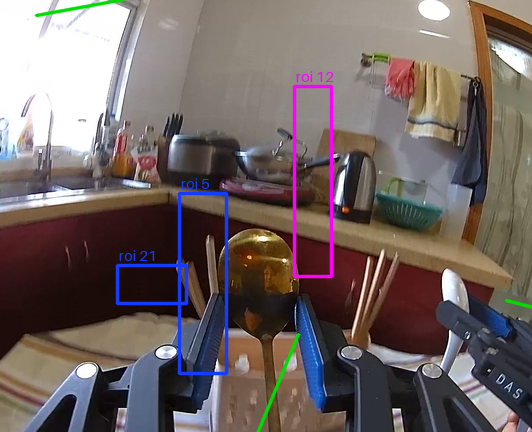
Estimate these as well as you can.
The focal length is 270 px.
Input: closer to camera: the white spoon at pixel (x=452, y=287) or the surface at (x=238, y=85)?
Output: the white spoon at pixel (x=452, y=287)
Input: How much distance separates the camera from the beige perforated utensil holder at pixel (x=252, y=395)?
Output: around 216 mm
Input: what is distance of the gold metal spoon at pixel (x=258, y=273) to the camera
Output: around 117 mm
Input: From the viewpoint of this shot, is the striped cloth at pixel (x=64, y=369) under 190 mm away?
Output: no
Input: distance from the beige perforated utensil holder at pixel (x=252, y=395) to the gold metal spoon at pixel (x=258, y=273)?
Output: around 176 mm
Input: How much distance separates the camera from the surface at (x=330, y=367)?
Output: around 71 mm
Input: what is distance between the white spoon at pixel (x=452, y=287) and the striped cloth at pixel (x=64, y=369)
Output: around 499 mm
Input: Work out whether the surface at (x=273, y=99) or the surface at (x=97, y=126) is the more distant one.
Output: the surface at (x=273, y=99)
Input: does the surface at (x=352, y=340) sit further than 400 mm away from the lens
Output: no
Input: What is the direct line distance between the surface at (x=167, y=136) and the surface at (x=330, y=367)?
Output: around 1324 mm
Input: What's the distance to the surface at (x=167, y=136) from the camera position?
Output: around 1217 mm
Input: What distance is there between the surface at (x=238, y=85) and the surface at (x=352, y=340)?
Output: around 1463 mm
